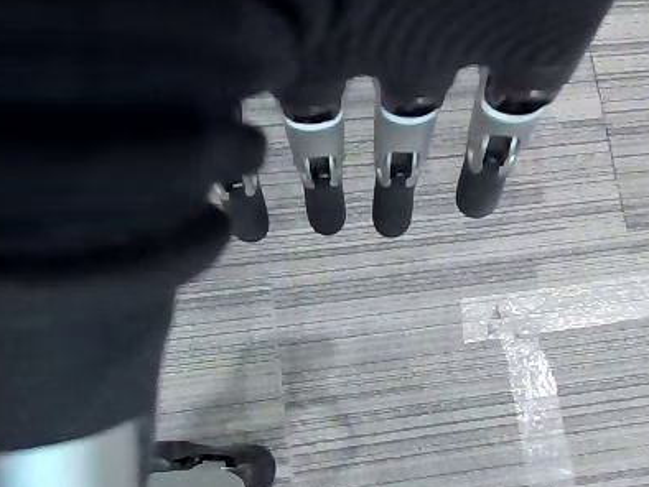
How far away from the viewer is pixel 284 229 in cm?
62.1

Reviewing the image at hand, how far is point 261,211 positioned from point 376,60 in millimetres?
94

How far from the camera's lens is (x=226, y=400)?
21.96 inches

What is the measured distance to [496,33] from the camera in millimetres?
88

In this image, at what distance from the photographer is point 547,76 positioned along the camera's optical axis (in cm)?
10.4

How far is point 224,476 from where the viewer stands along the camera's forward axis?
35.3 centimetres

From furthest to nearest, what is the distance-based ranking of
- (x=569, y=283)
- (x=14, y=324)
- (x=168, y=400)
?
(x=569, y=283)
(x=168, y=400)
(x=14, y=324)

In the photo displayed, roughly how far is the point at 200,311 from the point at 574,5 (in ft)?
1.762

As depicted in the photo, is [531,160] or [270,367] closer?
[270,367]

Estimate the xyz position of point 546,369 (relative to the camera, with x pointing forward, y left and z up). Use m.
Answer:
(0.606, -0.262, -0.149)

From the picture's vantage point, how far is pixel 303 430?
55.8 centimetres

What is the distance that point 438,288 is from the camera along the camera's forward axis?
622 mm

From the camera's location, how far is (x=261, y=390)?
56.5 cm

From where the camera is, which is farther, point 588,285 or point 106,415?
point 588,285

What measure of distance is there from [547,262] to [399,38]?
620 millimetres

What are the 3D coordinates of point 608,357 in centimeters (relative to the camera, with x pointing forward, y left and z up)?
(61.7, -34.0, -13.8)

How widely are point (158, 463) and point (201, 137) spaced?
503mm

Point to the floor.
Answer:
(646,395)
